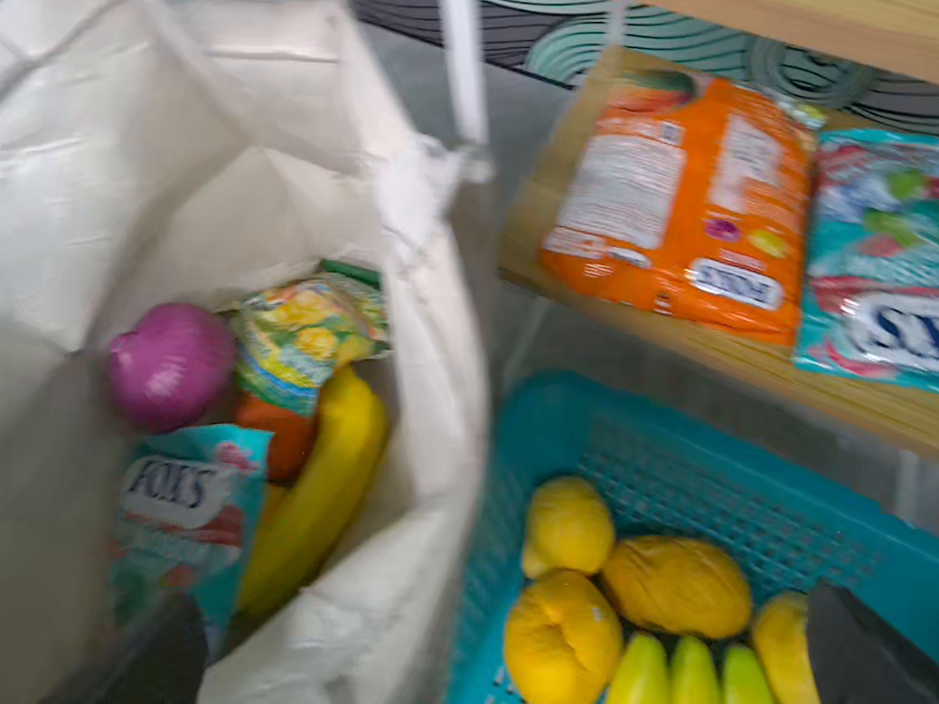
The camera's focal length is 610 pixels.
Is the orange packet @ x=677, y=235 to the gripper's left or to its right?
right
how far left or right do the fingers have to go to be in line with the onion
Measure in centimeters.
left by 19.0 cm
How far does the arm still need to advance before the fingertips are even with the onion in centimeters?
approximately 24.1 cm
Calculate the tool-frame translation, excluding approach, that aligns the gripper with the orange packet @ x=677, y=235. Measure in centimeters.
right by 9.5 cm; down by 3.7 cm
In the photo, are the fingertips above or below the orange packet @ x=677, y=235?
below
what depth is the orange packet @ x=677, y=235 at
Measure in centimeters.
approximately 31.4 cm
